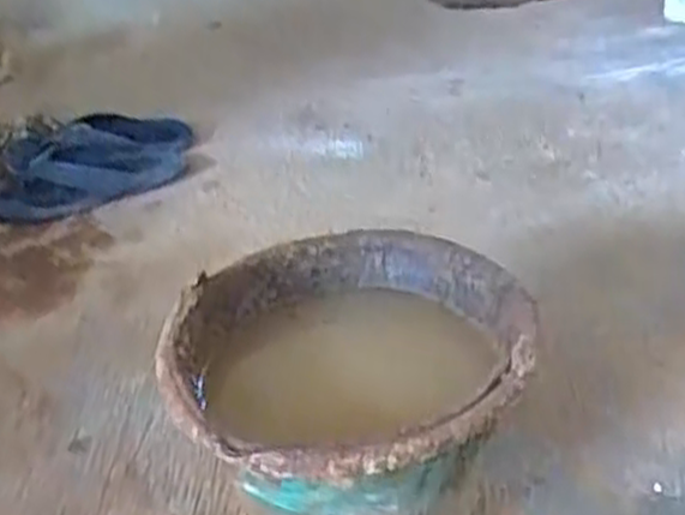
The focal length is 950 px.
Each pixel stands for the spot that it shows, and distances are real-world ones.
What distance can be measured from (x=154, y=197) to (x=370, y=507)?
707mm

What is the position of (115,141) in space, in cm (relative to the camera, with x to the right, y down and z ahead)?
(-32.6, -16.7, 134.4)

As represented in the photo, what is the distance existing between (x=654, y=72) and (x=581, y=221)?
53.1 centimetres

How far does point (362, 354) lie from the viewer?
70.5cm

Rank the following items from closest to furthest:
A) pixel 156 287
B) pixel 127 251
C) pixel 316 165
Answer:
pixel 156 287 < pixel 127 251 < pixel 316 165

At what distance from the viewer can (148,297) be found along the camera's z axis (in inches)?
39.58

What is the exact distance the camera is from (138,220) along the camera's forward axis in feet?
3.91

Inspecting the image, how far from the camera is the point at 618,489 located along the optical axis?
71.5cm

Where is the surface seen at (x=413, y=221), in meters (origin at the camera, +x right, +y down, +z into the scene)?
(0.085, -0.043, 1.145)

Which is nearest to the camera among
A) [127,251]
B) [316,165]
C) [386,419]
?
[386,419]

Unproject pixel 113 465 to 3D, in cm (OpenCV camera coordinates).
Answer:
(-19.2, 17.4, 79.1)

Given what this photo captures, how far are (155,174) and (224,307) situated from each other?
1.731 ft

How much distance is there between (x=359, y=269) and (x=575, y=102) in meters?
0.72

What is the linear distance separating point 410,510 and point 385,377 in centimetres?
11.4

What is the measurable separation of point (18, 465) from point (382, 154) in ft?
2.14

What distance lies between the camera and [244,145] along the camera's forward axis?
135.9 cm

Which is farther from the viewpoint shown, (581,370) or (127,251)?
(127,251)

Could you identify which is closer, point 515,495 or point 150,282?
point 515,495

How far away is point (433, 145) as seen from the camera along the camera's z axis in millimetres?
1300

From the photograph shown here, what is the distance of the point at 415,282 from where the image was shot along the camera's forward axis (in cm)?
74.9

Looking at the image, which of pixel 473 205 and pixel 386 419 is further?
pixel 473 205

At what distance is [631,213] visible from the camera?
1056 mm

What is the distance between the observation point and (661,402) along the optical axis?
2.597 feet
